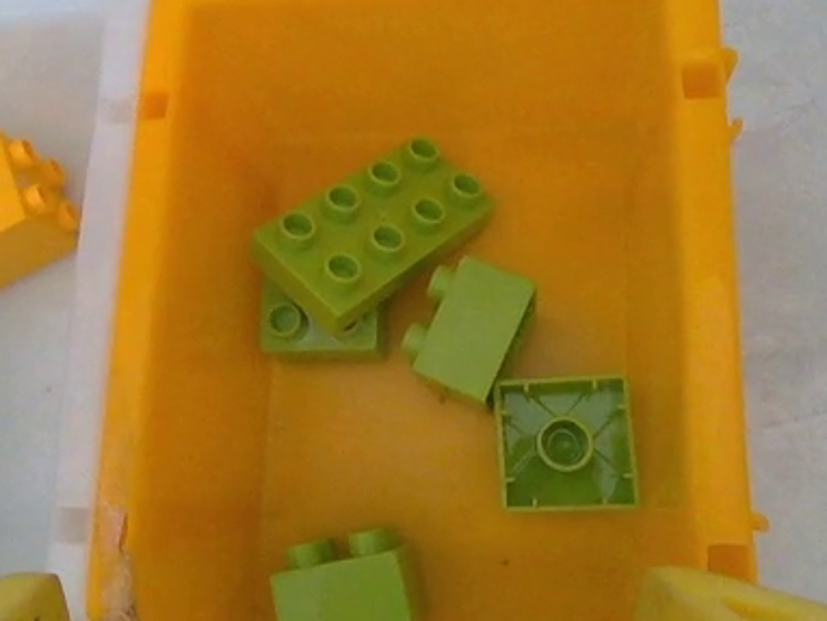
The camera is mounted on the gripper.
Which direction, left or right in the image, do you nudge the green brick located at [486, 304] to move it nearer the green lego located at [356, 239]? Left
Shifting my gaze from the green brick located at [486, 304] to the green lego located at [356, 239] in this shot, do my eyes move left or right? Left
